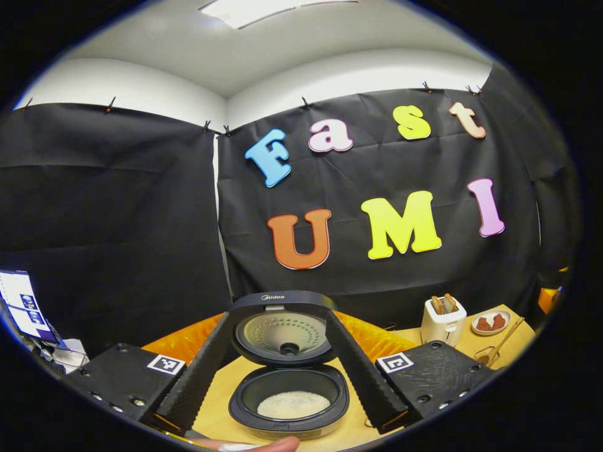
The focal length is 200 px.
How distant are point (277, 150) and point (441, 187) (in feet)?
2.74

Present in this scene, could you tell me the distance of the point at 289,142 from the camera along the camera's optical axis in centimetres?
100.3

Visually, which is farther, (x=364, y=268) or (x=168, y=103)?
(x=168, y=103)

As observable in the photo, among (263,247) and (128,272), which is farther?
(263,247)

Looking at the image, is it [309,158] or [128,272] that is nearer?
[128,272]

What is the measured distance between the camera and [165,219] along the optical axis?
0.76 m

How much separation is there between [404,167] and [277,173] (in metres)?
0.62

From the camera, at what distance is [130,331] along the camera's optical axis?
48.0 centimetres

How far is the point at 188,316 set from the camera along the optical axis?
751 mm

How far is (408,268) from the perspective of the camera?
2.364 ft

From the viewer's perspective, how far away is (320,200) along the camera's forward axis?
90.0cm

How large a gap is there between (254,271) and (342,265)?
432 millimetres

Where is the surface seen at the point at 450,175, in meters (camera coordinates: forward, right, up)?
(0.689, 0.677, 0.254)

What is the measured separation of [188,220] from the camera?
2.856ft

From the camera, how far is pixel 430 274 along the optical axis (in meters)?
0.68

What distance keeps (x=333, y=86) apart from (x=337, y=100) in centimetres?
24.8

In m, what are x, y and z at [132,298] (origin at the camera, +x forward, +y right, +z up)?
(0.545, -0.674, -0.339)
